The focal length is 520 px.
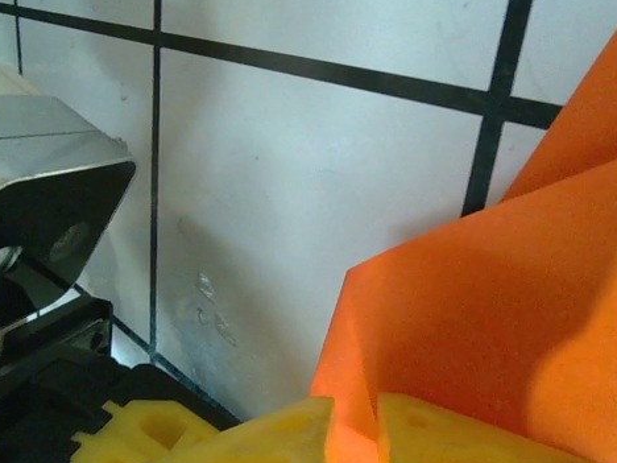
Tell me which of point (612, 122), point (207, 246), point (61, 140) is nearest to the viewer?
point (612, 122)

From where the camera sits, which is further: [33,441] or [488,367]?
[33,441]

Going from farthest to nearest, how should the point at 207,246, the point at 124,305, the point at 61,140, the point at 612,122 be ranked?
the point at 124,305 → the point at 207,246 → the point at 61,140 → the point at 612,122

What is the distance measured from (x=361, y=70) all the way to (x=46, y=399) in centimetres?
10.3

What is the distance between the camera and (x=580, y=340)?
0.066 meters

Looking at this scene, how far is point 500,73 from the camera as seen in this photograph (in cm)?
8.0

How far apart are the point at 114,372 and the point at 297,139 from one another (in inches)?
3.03

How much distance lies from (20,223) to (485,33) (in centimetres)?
8.6

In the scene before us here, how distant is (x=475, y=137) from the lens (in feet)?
0.278

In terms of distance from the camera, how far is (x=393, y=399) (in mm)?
84

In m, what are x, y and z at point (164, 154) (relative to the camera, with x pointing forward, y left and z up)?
(0.152, 0.041, 0.022)

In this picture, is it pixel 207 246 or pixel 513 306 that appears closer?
pixel 513 306

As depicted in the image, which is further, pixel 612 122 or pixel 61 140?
pixel 61 140

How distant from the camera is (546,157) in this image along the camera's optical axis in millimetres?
75

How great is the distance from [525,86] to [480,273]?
30 millimetres

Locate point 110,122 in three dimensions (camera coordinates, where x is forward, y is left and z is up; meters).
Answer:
(0.170, 0.063, 0.035)

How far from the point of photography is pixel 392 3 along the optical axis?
0.091 m

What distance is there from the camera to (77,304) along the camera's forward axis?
0.548 ft

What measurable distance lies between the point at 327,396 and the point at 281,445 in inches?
0.98

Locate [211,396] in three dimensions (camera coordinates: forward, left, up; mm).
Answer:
(157, 29, -49)

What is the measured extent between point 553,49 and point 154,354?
0.497 ft

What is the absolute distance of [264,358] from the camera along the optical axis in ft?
0.447

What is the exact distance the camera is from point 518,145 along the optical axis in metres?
0.080
